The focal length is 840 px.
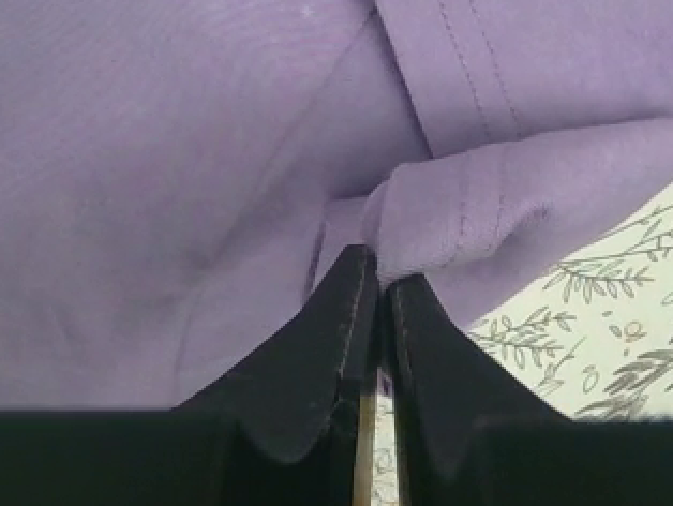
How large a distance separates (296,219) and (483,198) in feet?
0.139

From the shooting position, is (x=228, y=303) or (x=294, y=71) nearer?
(x=294, y=71)

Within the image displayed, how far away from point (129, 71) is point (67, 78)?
1.1cm

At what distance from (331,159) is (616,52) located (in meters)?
0.065

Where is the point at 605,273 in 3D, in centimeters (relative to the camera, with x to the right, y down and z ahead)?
(8.4, 0.6, 25.9)

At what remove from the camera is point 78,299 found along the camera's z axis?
17.4 cm

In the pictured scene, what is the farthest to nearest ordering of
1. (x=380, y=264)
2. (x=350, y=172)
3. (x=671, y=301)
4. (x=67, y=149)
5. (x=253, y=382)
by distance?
1. (x=671, y=301)
2. (x=350, y=172)
3. (x=67, y=149)
4. (x=380, y=264)
5. (x=253, y=382)

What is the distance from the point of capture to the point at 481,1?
0.536 ft

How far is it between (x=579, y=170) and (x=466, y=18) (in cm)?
3.9

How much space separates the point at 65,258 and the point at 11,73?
38 millimetres

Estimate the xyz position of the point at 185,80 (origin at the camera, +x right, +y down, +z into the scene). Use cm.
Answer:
(-2.8, -3.3, 15.8)

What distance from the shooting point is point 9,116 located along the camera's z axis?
0.509ft

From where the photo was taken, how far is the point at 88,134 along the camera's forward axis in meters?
0.159

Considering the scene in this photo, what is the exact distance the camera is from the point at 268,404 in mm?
83

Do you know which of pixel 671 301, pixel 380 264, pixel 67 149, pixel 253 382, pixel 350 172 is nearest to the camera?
pixel 253 382

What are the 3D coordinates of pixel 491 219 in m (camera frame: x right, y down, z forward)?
(0.030, -0.006, 0.158)

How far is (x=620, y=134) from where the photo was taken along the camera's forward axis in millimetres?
174

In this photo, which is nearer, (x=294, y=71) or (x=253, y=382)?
(x=253, y=382)

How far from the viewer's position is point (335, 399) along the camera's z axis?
0.084 metres

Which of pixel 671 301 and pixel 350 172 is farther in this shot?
pixel 671 301

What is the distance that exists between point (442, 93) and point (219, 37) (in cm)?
4.7

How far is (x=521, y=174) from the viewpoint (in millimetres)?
164

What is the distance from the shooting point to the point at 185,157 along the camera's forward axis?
0.165 m
